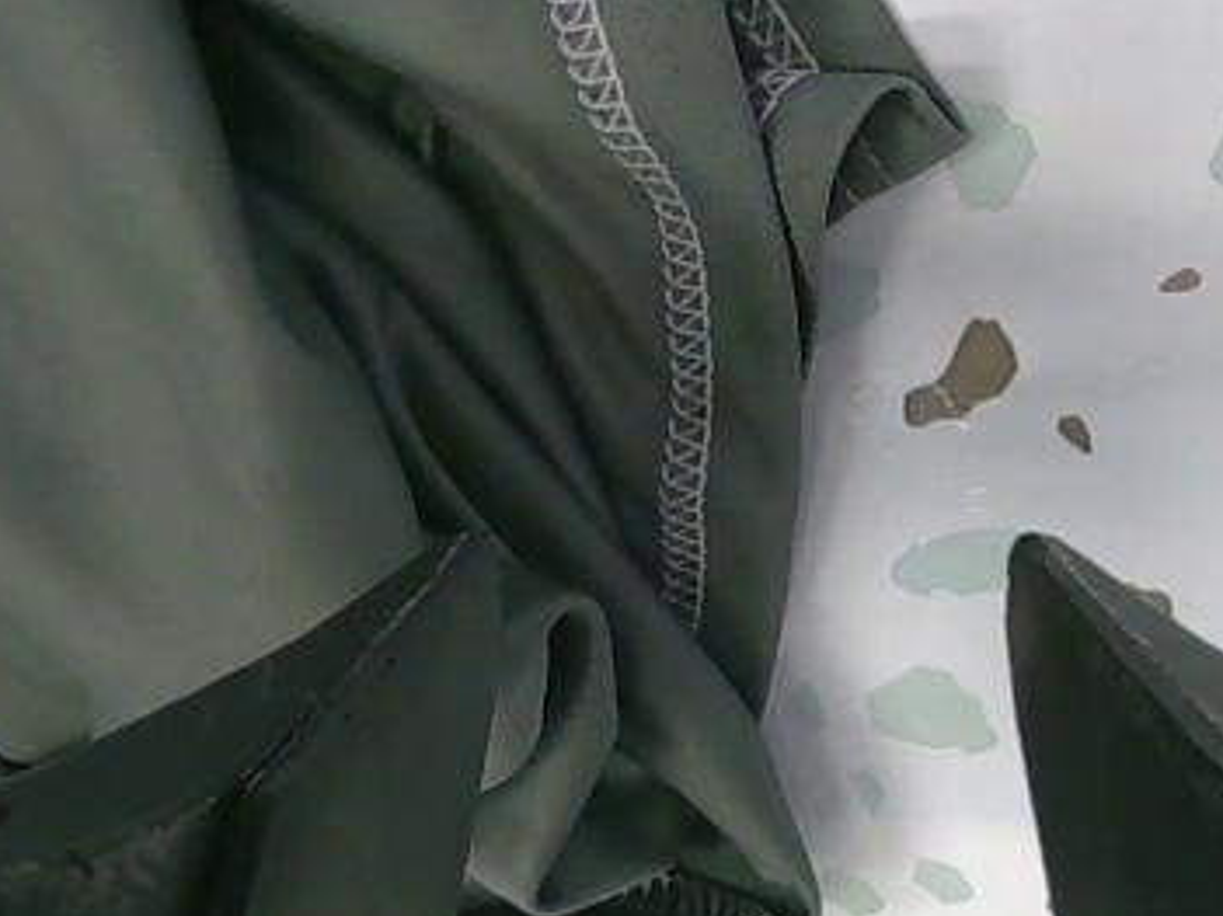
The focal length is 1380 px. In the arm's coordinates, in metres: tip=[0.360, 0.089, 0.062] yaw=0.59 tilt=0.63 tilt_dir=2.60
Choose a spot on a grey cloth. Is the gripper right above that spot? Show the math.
Grey cloth: at (5, 325)
Spot straight below the gripper: (861, 417)
Error right in the image: about -0.090 m
Error up in the image: about 0.022 m
Image right, in the arm's axes = (cos(yaw), sin(yaw)) = (cos(0.59), sin(0.59)) = (0.831, 0.556)
Image up, in the arm's axes = (-sin(yaw), cos(yaw)) = (-0.556, 0.831)
Move = error right * image right + error up * image up = -0.090 * (0.831, 0.556) + 0.022 * (-0.556, 0.831) = (-0.087, -0.032) m
Target = tip + move = (0.360, 0.089) + (-0.087, -0.032) = (0.273, 0.057) m
Distance to move = sqrt((-0.087)^2 + (-0.032)^2) = 0.093 m
Lined up (within 0.02 m)? 0.093 >= 0.02, so no
